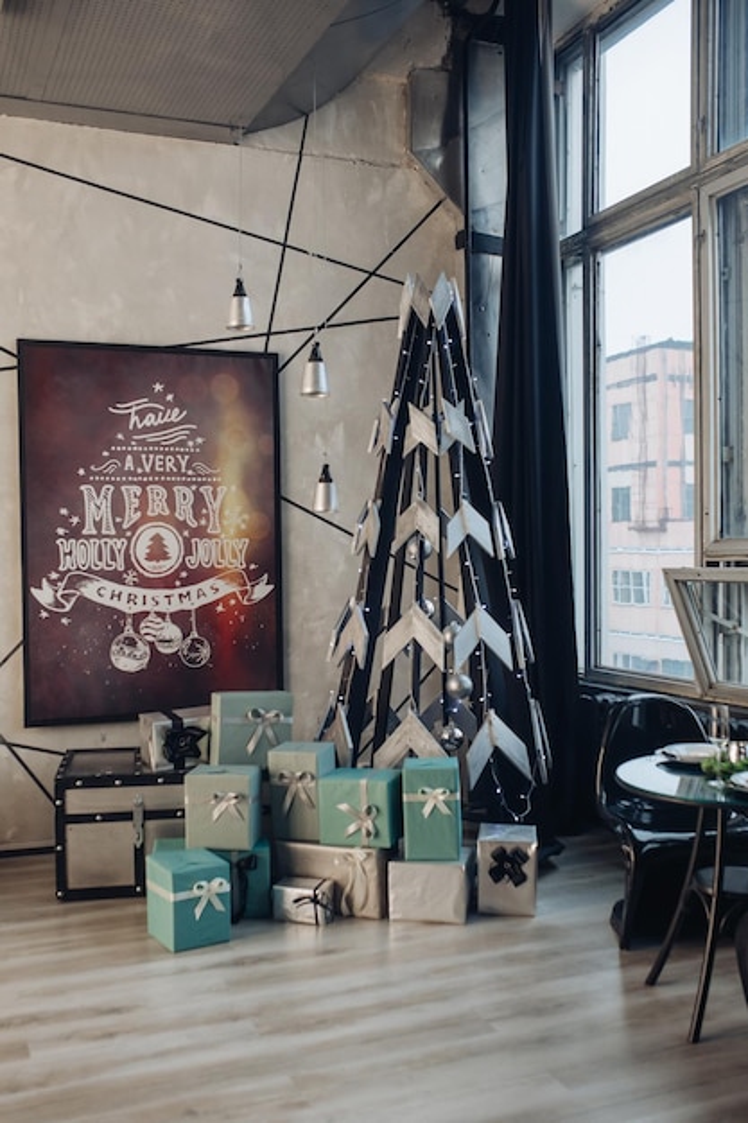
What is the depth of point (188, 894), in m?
3.473
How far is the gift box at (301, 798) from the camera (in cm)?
390.2
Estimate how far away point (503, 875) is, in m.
3.727
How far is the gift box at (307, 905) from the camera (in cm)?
368.4
